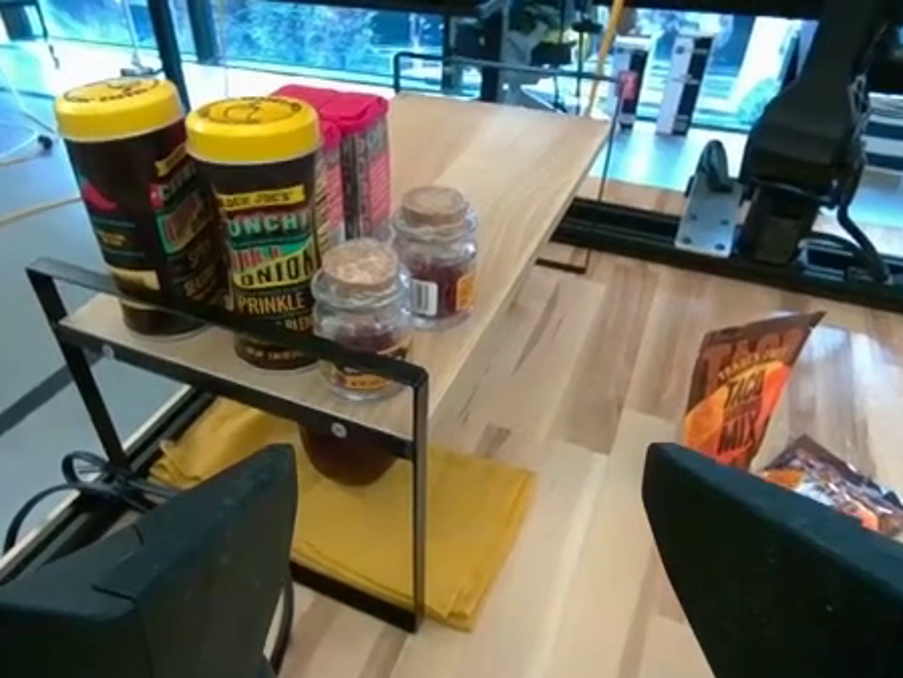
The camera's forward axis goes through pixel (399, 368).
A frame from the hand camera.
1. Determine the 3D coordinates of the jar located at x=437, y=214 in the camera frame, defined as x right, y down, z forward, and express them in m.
(0.017, -0.072, 0.301)
